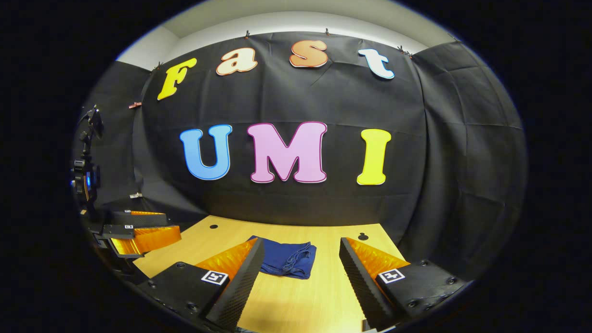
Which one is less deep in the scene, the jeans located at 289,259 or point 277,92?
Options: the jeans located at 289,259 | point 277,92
the jeans located at 289,259
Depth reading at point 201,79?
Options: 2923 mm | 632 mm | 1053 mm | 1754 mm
632 mm
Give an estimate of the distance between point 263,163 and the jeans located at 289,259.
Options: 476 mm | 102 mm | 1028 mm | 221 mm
476 mm
